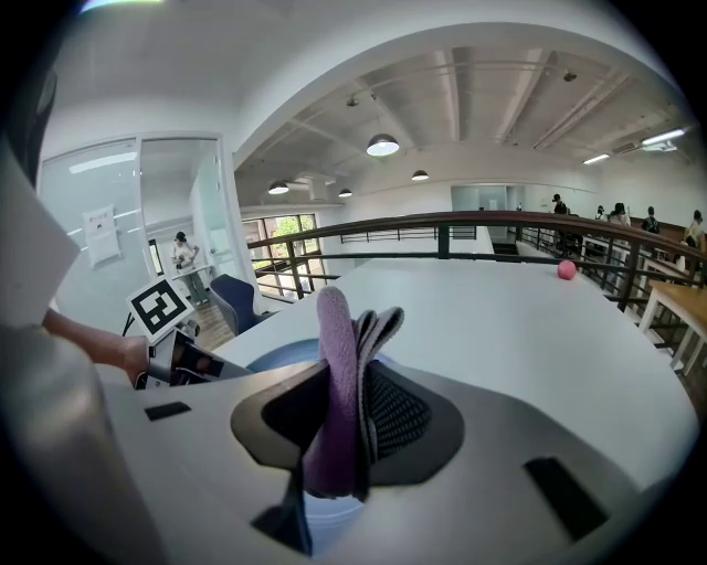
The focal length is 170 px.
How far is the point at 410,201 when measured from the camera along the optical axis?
5860 millimetres

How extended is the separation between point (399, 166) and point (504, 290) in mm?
6768

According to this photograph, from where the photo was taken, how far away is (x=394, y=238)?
6.537 meters

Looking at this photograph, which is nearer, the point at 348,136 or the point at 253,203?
the point at 348,136

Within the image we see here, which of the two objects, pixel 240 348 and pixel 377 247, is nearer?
pixel 240 348

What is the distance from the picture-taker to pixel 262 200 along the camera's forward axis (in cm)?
471.6

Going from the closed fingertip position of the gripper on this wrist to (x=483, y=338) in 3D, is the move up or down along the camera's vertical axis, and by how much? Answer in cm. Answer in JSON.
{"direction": "down", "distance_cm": 6.4}

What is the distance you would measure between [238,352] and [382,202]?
22.670 ft

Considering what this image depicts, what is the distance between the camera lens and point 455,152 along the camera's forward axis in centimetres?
440.5

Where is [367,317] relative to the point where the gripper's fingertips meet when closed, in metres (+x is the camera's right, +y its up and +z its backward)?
(0.016, 0.029, 0.000)

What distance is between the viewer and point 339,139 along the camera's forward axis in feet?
12.761

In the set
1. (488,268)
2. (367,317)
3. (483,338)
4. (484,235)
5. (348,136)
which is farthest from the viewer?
(484,235)

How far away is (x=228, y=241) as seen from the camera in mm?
1867

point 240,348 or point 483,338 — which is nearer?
point 483,338

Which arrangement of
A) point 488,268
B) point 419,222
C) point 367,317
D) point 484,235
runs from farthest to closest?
1. point 484,235
2. point 419,222
3. point 488,268
4. point 367,317

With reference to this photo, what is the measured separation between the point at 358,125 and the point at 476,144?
4.085m

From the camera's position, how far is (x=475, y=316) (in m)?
0.344

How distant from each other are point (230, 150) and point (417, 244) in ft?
20.591

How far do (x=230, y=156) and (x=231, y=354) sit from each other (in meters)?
2.492

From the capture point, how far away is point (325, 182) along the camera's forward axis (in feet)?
16.582

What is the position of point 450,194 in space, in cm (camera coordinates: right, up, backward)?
(352.7, 310.9, -520.4)

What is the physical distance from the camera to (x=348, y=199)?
674.6 centimetres

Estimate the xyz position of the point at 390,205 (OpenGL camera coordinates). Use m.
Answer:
(1.465, 2.930, -6.187)

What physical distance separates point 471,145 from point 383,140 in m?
4.681

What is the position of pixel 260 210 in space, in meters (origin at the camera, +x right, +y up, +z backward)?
(-2.963, 2.222, -4.689)

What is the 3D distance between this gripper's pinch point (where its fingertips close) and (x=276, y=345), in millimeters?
300

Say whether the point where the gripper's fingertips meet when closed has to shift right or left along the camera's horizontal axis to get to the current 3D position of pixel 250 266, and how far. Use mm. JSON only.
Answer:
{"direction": "left", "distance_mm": 1358}
